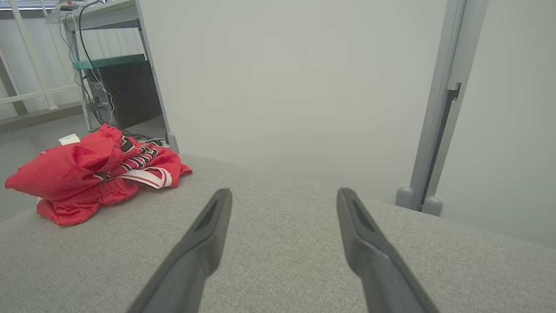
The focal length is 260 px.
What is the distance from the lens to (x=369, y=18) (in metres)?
0.575

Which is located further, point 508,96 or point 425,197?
point 425,197

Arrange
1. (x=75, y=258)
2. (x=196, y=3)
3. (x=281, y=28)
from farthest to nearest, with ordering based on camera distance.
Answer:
(x=196, y=3), (x=281, y=28), (x=75, y=258)

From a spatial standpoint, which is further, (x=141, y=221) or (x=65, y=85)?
(x=65, y=85)

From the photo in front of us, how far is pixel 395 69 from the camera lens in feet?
1.910

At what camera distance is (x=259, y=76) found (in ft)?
2.607

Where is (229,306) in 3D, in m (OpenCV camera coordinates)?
(-0.045, 0.139, 0.232)

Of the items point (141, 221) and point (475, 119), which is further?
point (475, 119)

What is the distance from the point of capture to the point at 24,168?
1.178 feet

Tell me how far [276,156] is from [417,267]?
640 millimetres

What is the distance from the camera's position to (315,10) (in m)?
0.634

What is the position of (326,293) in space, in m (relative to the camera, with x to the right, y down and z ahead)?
(0.046, 0.131, 0.239)

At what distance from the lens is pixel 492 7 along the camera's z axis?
1.465 feet

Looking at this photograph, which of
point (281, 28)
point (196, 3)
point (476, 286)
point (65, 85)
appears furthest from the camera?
point (65, 85)

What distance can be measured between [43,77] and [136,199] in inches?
111.65

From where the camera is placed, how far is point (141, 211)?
387mm

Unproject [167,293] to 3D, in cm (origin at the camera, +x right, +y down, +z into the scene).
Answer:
(-2.7, 3.3, 6.0)

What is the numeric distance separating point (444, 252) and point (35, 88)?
318.4 centimetres

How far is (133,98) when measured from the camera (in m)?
2.035

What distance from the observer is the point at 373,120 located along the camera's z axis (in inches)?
25.56

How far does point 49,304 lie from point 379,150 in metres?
0.670

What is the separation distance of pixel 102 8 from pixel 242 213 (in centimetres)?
139.5

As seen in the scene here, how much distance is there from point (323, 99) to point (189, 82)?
54.4 centimetres
